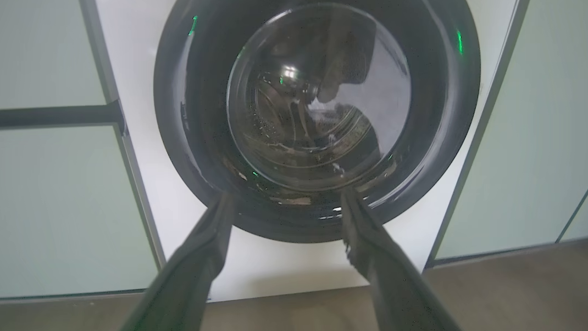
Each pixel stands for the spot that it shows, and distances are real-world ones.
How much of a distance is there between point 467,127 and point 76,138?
623mm

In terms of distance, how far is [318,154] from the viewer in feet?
1.572

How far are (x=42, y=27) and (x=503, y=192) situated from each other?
0.892 metres

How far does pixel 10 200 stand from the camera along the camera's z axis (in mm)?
437

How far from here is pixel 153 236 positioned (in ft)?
1.669

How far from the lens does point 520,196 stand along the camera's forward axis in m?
0.629

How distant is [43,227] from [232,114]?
40.9 cm

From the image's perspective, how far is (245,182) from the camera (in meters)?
0.455

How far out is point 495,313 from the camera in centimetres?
63.9

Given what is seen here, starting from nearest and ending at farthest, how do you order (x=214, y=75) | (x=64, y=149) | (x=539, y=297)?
(x=214, y=75), (x=64, y=149), (x=539, y=297)

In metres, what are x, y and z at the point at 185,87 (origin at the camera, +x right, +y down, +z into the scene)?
(-0.146, -0.106, 0.360)

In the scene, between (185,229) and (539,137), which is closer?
(185,229)

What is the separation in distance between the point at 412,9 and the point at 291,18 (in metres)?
0.169

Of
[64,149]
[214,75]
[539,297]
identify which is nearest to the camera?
[214,75]

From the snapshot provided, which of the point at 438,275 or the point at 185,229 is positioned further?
the point at 438,275

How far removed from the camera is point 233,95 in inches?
15.85

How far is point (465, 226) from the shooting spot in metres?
0.647

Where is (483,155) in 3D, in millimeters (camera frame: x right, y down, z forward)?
(392, -21, 549)

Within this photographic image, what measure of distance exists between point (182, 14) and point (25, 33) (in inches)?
8.52

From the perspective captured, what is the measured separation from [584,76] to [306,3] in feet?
1.922

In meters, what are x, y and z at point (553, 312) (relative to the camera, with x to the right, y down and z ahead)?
(0.651, 0.370, 0.640)

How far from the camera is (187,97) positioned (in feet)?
1.208

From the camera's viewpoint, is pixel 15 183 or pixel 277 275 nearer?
pixel 15 183
